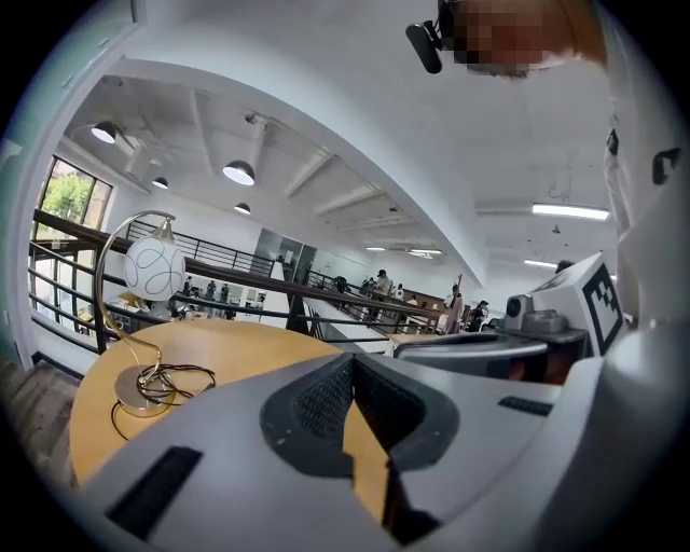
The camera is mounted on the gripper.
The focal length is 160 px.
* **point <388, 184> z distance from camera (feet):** 5.0
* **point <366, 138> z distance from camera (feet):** 3.9
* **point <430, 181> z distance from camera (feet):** 6.2
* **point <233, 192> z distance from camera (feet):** 14.2
